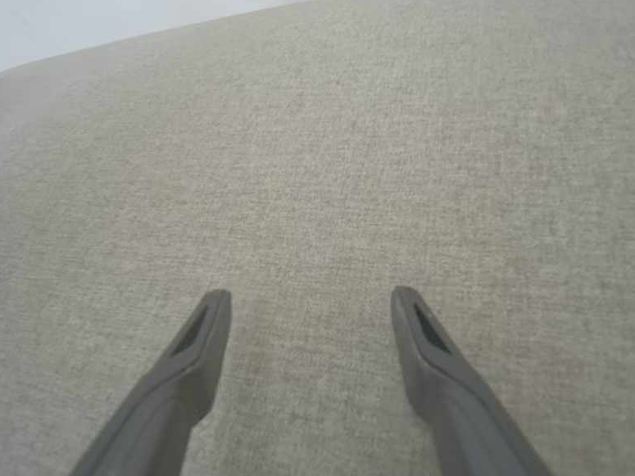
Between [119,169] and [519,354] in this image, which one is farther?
[119,169]

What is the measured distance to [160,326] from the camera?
4.93 inches

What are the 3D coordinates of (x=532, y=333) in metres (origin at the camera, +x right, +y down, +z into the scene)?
(0.052, 0.023, 0.094)

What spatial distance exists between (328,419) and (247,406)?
0.073ft

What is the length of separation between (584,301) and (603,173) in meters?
0.045

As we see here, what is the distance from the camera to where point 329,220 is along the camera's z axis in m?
0.133

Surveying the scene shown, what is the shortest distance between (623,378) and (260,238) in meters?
0.107

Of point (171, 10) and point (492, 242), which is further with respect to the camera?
point (171, 10)

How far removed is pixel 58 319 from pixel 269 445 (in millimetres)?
94

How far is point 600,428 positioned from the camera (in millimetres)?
79

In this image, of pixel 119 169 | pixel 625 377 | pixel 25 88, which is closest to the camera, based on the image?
pixel 625 377

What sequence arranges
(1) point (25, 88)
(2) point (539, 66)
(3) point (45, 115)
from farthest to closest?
(1) point (25, 88)
(3) point (45, 115)
(2) point (539, 66)

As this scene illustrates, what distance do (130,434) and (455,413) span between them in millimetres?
58

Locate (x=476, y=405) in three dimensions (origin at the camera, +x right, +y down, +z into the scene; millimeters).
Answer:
(29, 31, 70)

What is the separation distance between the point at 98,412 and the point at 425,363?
0.096m

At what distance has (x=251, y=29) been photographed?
279mm

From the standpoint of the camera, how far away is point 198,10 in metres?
0.543

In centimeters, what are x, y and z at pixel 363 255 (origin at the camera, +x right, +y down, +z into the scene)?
(1.4, 0.5, 12.2)

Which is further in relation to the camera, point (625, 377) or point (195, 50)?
point (195, 50)

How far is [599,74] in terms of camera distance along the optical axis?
150 mm

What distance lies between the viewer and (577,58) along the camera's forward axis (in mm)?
160

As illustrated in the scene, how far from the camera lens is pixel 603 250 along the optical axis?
10.3cm

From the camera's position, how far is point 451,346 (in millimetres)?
86
